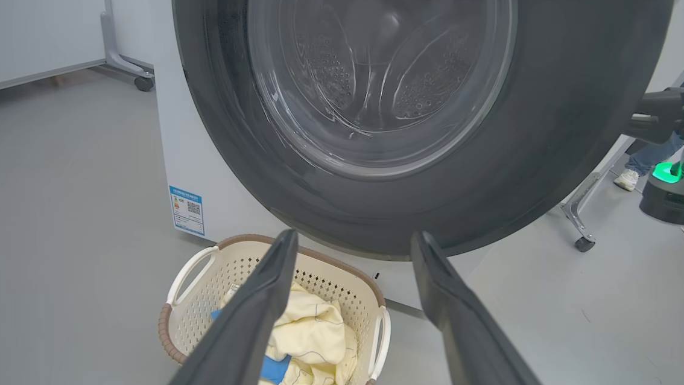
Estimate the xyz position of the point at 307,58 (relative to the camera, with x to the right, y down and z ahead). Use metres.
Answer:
(-0.051, -0.199, 0.453)

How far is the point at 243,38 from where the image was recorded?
41.2 centimetres

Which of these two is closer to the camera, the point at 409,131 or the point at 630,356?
the point at 409,131

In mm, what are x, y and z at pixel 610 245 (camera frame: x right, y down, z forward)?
(1144, 225, 1164)

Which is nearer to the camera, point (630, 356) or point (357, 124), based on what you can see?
point (357, 124)

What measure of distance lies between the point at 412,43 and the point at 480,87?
4.37 inches

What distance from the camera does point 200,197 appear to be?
0.574 m

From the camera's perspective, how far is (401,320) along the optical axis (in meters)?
0.627

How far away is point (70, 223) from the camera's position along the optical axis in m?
0.630

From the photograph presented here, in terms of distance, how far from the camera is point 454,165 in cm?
39.7

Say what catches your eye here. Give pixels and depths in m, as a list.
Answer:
- wheeled frame leg (577, 217): 1.127 m
- blue label (187, 210): 0.604 m

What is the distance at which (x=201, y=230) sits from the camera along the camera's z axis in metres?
0.627

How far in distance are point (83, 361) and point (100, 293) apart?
128mm

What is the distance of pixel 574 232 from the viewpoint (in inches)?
46.62

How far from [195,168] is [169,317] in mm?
264

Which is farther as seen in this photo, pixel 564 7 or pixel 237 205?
pixel 237 205

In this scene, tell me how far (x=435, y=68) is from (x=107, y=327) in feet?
2.166

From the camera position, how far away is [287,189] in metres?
0.474
